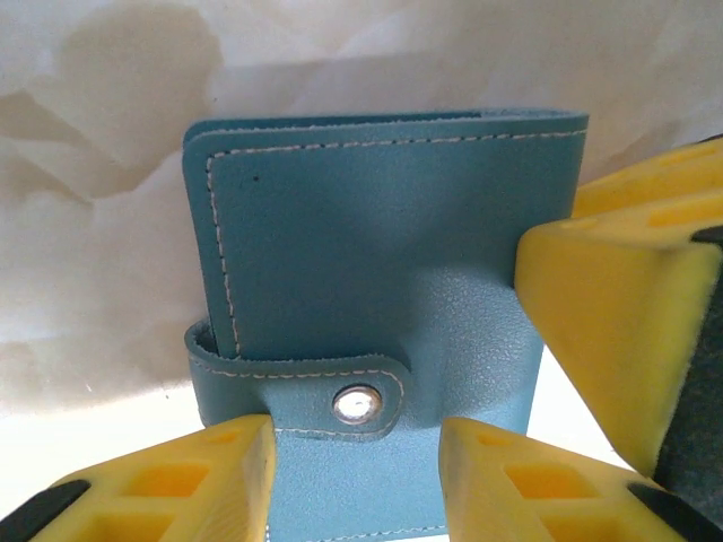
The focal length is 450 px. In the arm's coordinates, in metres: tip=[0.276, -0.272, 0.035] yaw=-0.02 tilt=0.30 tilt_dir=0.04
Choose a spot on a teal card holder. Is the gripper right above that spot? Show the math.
Teal card holder: pixel (357, 237)
Spot straight below the gripper: (357, 436)
Error right in the image ~ 0.001 m
Error up in the image ~ 0.042 m
Image right, in the arm's axes = (cos(yaw), sin(yaw)) = (cos(-0.02), sin(-0.02)) = (1.000, -0.020)
Image up, in the arm's axes = (-sin(yaw), cos(yaw)) = (0.020, 1.000)
Move = error right * image right + error up * image up = 0.001 * (1.000, -0.020) + 0.042 * (0.020, 1.000) = (0.002, 0.042) m
New position = tip + move = (0.276, -0.272) + (0.002, 0.042) = (0.278, -0.230) m
Length of the move = sqrt(0.002**2 + 0.042**2) = 0.042 m
Lined up (within 0.02 m)? 0.042 >= 0.02, so no
